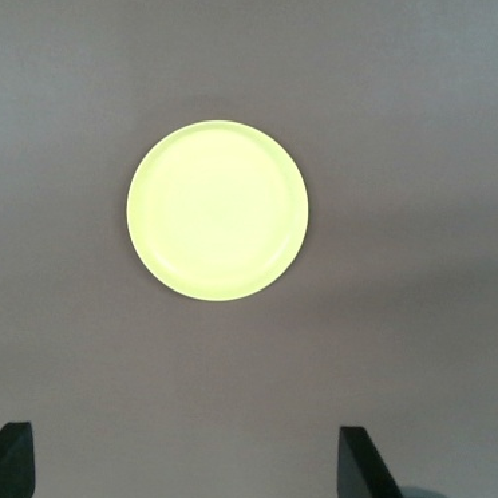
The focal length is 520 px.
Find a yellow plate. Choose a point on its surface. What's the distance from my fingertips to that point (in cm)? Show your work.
Where the fingertips would meet: pixel (191, 439), depth: about 16.4 cm
Yellow plate: pixel (217, 213), depth: about 53.7 cm
Ahead = object depth - fingertip depth = 53.7 - 16.4 = 37.3 cm
Right of the fingertips: about 0.2 cm
Down from the fingertips: about -9.9 cm
Straight-line distance = sqrt(ahead^2 + right^2 + down^2) = sqrt(37.3^2 + 0.2^2 + (-9.9)^2) = 38.6 cm
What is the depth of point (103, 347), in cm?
56.8
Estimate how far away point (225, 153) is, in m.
0.524
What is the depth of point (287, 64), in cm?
51.6
